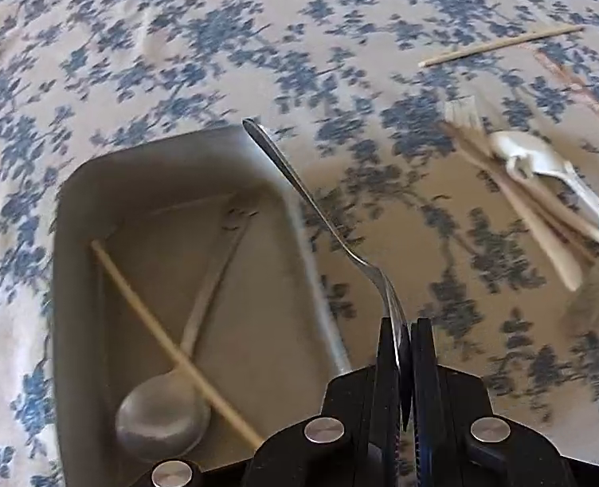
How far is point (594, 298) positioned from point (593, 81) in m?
0.23

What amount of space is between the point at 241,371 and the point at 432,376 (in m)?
0.16

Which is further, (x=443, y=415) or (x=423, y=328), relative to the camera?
(x=423, y=328)

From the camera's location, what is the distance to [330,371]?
0.23 metres

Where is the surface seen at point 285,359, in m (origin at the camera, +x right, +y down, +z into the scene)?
(-0.008, 0.057, 0.239)

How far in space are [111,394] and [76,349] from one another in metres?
0.03

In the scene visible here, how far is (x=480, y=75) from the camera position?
0.35 m

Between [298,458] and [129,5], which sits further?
[129,5]

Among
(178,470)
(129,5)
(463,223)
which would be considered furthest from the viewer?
(129,5)

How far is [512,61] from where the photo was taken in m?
0.37

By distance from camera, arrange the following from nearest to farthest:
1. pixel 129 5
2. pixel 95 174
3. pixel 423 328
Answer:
1. pixel 423 328
2. pixel 95 174
3. pixel 129 5

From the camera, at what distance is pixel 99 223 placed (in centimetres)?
26.9

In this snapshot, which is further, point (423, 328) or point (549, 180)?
point (549, 180)

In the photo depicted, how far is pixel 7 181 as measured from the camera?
1.064ft

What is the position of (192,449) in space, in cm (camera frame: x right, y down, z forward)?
(-5.4, 9.6, 21.4)

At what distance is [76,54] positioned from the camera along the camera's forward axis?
40.9 centimetres

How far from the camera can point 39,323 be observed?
0.26m

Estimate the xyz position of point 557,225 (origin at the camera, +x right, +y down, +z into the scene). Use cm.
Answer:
(15.3, -1.0, 26.3)

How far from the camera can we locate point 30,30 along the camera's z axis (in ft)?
1.48

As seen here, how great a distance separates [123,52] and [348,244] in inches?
11.25

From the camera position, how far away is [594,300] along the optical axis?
229 millimetres

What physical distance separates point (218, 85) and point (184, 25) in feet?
0.36

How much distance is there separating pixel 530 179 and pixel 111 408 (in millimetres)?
276
